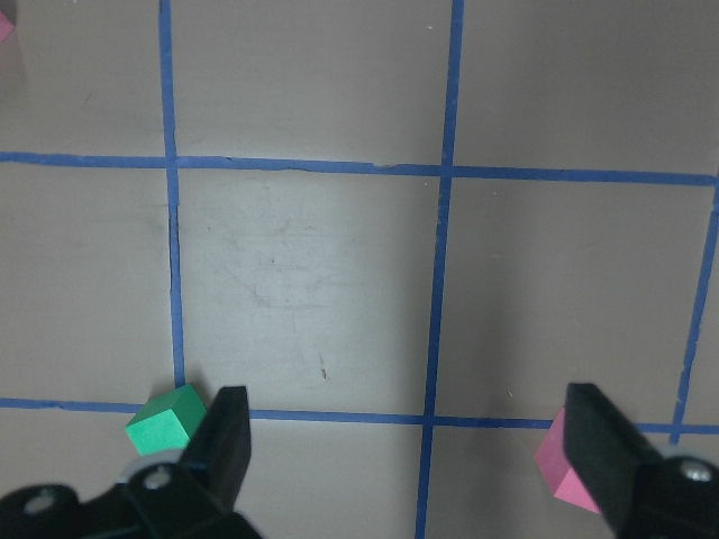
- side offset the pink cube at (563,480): 0.152 m to the right
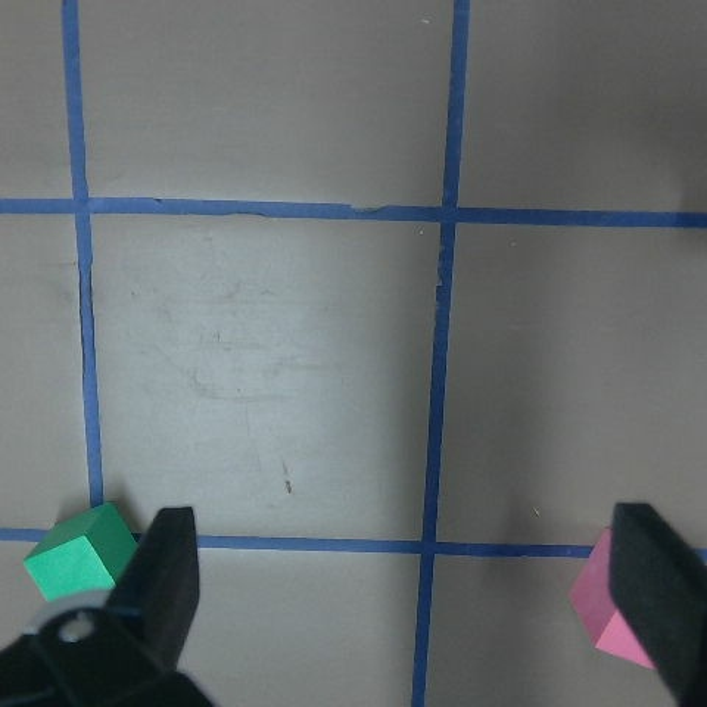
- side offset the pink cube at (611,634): 0.152 m to the right
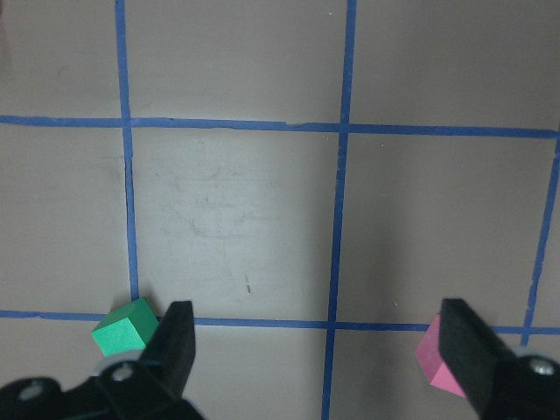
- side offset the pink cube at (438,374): 0.150 m to the right
